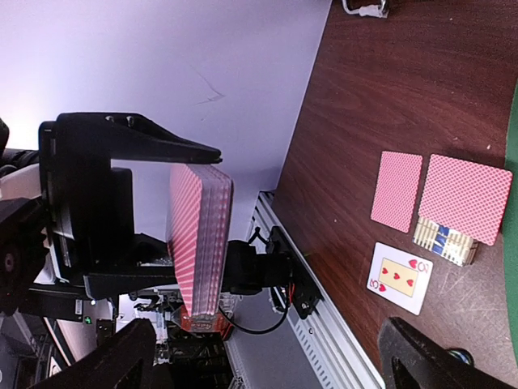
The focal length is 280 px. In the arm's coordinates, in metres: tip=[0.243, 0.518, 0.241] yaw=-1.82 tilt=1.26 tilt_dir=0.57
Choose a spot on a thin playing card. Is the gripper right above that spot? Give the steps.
Thin playing card: at (400, 275)
Going straight down, the gripper lands at: (495, 278)
Gap right in the image: about -0.118 m
Gap up in the image: about 0.013 m
Image right, in the arm's axes = (cos(yaw), sin(yaw)) = (cos(-1.82), sin(-1.82)) = (-0.247, -0.969)
Image up, in the arm's axes = (-sin(yaw), cos(yaw)) = (0.969, -0.247)
Move = gap right * image right + gap up * image up = -0.118 * (-0.247, -0.969) + 0.013 * (0.969, -0.247) = (0.042, 0.111) m
Goal = tip + move = (0.243, 0.518) + (0.042, 0.111) = (0.285, 0.629) m
Distance to move = sqrt(0.042^2 + 0.111^2) = 0.119 m
Lined up (within 0.02 m)? 0.119 >= 0.02, so no
